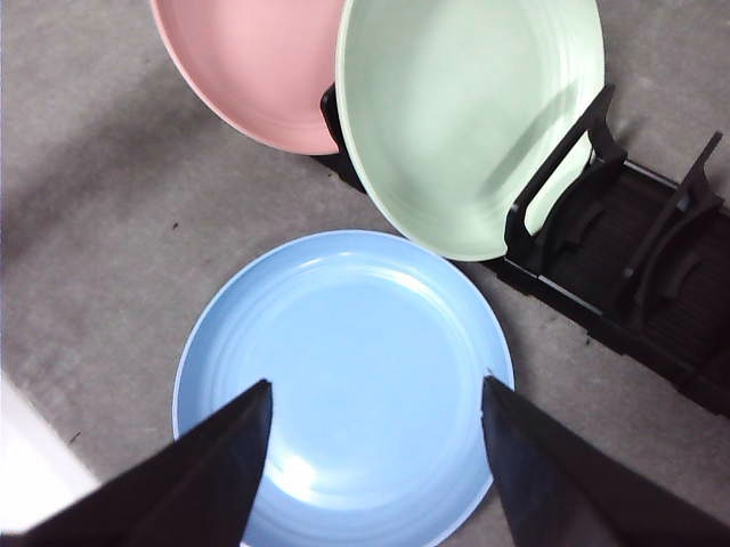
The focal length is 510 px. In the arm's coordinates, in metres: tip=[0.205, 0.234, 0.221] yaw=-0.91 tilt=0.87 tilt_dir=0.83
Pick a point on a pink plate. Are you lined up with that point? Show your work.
Pink plate: pixel (254, 57)
Spot straight below the gripper: (437, 479)
Error right in the picture: about -0.106 m
Error up in the picture: about 0.261 m
Picture right, in the arm's axes = (cos(yaw), sin(yaw)) = (cos(-0.91), sin(-0.91)) = (0.614, -0.790)
Picture up, in the arm's axes = (-sin(yaw), cos(yaw)) = (0.790, 0.614)
Move = error right * picture right + error up * picture up = -0.106 * (0.614, -0.790) + 0.261 * (0.790, 0.614) = (0.141, 0.244) m
Target = tip + move = (0.205, 0.234) + (0.141, 0.244) = (0.346, 0.478) m
Distance to move = sqrt(0.141^2 + 0.244^2) = 0.282 m
Lined up (within 0.02 m)? 0.282 >= 0.02, so no
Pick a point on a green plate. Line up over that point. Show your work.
Green plate: pixel (460, 91)
Spot straight below the gripper: (437, 479)
Error right in the picture: about 0.029 m
Error up in the picture: about 0.209 m
Picture right, in the arm's axes = (cos(yaw), sin(yaw)) = (cos(-0.91), sin(-0.91)) = (0.614, -0.790)
Picture up, in the arm's axes = (-sin(yaw), cos(yaw)) = (0.790, 0.614)
Move = error right * picture right + error up * picture up = 0.029 * (0.614, -0.790) + 0.209 * (0.790, 0.614) = (0.183, 0.105) m
Target = tip + move = (0.205, 0.234) + (0.183, 0.105) = (0.388, 0.339) m
Distance to move = sqrt(0.183^2 + 0.105^2) = 0.211 m
Lined up to begin with (within 0.02 m)? 0.211 >= 0.02, so no
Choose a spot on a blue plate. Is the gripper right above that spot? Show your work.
Blue plate: pixel (373, 339)
Spot straight below the gripper: (437, 479)
Error right in the picture: about -0.037 m
Error up in the picture: about 0.083 m
Picture right, in the arm's axes = (cos(yaw), sin(yaw)) = (cos(-0.91), sin(-0.91)) = (0.614, -0.790)
Picture up, in the arm's axes = (-sin(yaw), cos(yaw)) = (0.790, 0.614)
Move = error right * picture right + error up * picture up = -0.037 * (0.614, -0.790) + 0.083 * (0.790, 0.614) = (0.043, 0.080) m
Target = tip + move = (0.205, 0.234) + (0.043, 0.080) = (0.248, 0.314) m
Distance to move = sqrt(0.043^2 + 0.080^2) = 0.091 m
Lined up (within 0.02 m)? 0.091 >= 0.02, so no
